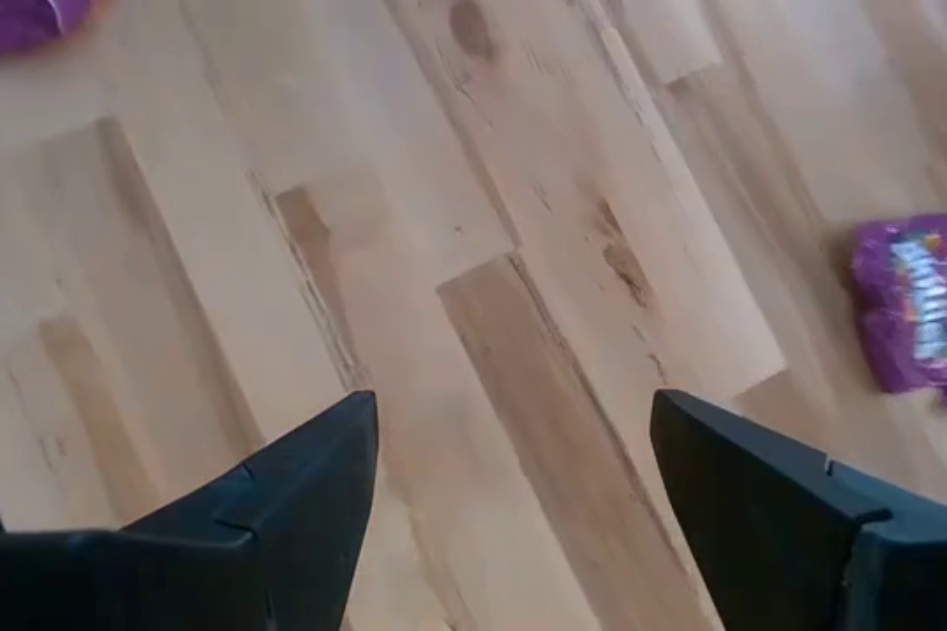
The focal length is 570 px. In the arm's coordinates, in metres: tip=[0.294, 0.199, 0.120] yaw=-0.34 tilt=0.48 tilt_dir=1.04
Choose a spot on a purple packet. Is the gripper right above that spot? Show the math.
Purple packet: at (923, 332)
Where the gripper would land: (467, 396)
Error right in the image ≈ 0.211 m
Error up in the image ≈ 0.029 m
Image right, in the arm's axes = (cos(yaw), sin(yaw)) = (cos(-0.34), sin(-0.34)) = (0.943, -0.333)
Image up, in the arm's axes = (-sin(yaw), cos(yaw)) = (0.333, 0.943)
Move = error right × image right + error up × image up = 0.211 × (0.943, -0.333) + 0.029 × (0.333, 0.943) = (0.209, -0.043) m
New position = tip + move = (0.294, 0.199) + (0.209, -0.043) = (0.503, 0.156) m
Length of the move = √(0.209² + (-0.043)²) = 0.213 m
Lined up (within 0.02 m)? 0.213 ≥ 0.02, so no
